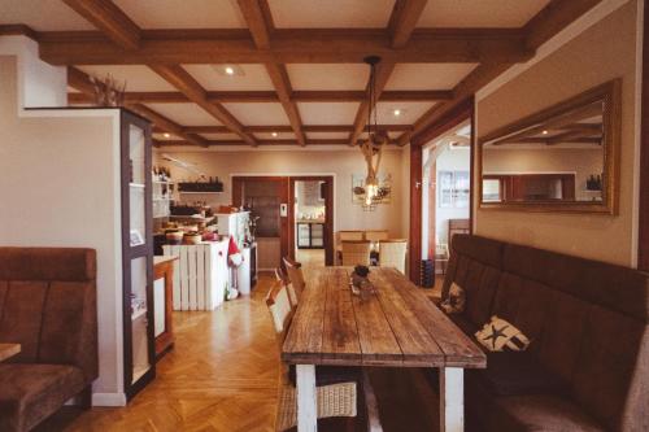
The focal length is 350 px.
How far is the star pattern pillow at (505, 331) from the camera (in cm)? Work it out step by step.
Edge pixels: (475, 338), (529, 338)
Physical span ≈ 35.3 cm
Apparent span = 529 − 475 = 54 px
Distance from the camera = focal length × physical span / apparent span = 350 × 35.3 / 54 = 228.8 cm
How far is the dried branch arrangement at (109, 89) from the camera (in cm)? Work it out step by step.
Edge pixels: (92, 89), (125, 89)
Physical span ≈ 26.2 cm
Apparent span = 125 − 92 = 33 px
Distance from the camera = focal length × physical span / apparent span = 350 × 26.2 / 33 = 277.9 cm
